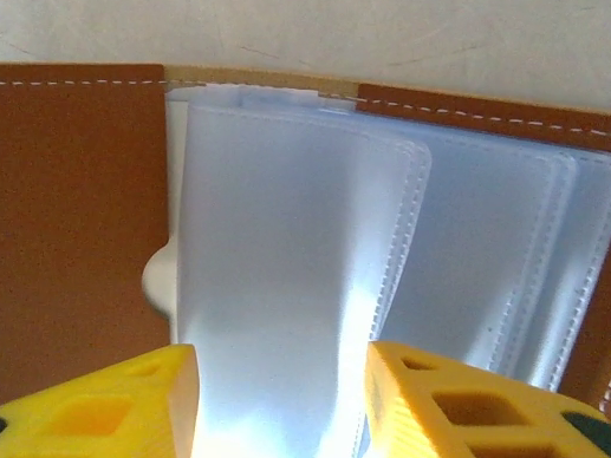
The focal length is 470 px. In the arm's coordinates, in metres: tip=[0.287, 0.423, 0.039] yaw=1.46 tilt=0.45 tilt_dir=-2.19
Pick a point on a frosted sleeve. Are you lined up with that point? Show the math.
Frosted sleeve: pixel (296, 287)
Spot straight below the gripper: (295, 346)
Offset right in the image ≈ 0.000 m
Offset up in the image ≈ 0.014 m
Image right, in the arm's axes = (cos(yaw), sin(yaw)) = (cos(1.46), sin(1.46)) = (0.111, 0.994)
Image up, in the arm's axes = (-sin(yaw), cos(yaw)) = (-0.994, 0.111)
Move = offset right × image right + offset up × image up = 0.000 × (0.111, 0.994) + 0.014 × (-0.994, 0.111) = (-0.014, 0.002) m
Target = tip + move = (0.287, 0.423) + (-0.014, 0.002) = (0.273, 0.425) m
Length of the move = √((-0.014)² + 0.002²) = 0.014 m
Lined up (within 0.02 m)? 0.014 < 0.02, so yes
